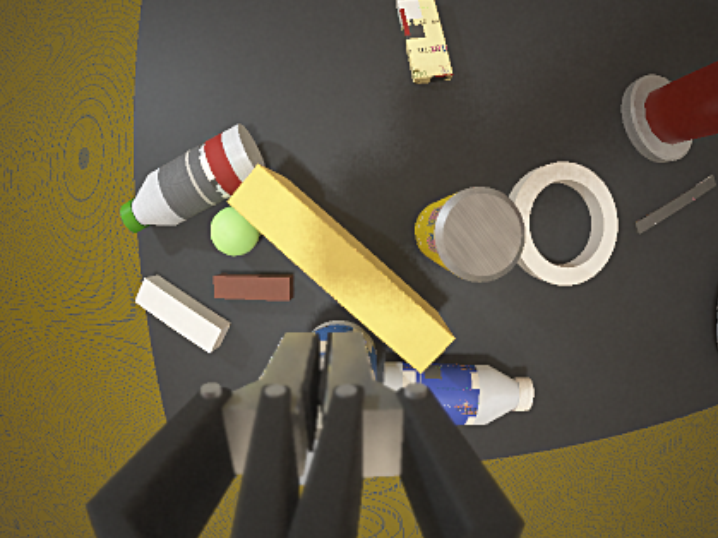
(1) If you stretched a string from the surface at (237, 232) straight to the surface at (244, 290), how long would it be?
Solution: around 5.6 cm
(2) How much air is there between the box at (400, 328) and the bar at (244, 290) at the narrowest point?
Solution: around 2.7 cm
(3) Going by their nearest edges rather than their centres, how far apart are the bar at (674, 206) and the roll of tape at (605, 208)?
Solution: around 3.6 cm
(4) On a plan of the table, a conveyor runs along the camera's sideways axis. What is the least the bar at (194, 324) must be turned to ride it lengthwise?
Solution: around 30 degrees
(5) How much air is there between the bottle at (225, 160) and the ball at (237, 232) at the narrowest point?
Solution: around 0.7 cm
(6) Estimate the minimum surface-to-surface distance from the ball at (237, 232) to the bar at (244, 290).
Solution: around 1.8 cm
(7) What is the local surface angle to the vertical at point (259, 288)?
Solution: around 90 degrees
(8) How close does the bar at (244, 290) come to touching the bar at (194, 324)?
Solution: around 2.0 cm
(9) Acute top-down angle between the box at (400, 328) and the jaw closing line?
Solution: around 43 degrees
